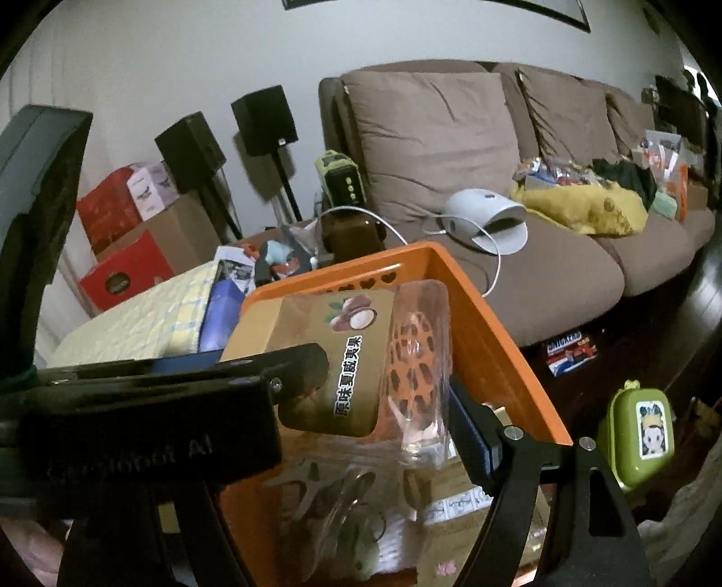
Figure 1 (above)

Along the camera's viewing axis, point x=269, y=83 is 77.8 cm out.
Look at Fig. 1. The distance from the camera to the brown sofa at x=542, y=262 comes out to 48.2 cm.
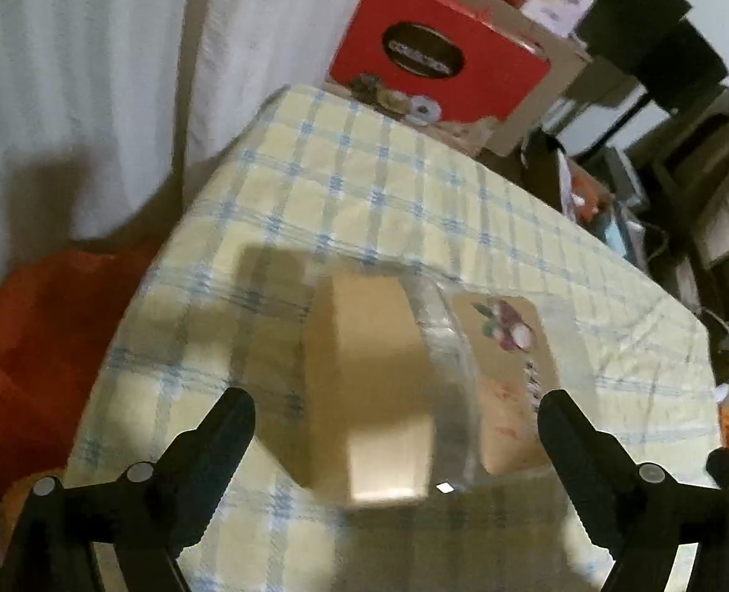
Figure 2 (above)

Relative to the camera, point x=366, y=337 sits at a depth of 13.4 cm.
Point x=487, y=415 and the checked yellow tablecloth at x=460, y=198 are 18.6 cm apart.
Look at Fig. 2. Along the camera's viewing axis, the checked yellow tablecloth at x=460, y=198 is 27.5 cm out.
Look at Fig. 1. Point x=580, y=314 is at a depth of 43.4 cm.
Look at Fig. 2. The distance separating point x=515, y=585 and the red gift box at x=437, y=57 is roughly 55.0 cm.
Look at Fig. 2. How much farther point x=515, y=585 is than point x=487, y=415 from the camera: 2.2 cm.
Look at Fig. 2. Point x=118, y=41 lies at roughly 14.4 cm from the camera.
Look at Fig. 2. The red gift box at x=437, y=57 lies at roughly 42.6 cm from the camera.
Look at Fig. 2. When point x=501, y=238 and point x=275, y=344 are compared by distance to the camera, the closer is point x=275, y=344.
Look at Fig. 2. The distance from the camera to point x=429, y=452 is 12.4 cm.
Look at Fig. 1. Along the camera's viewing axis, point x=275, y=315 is 15.2 cm out.
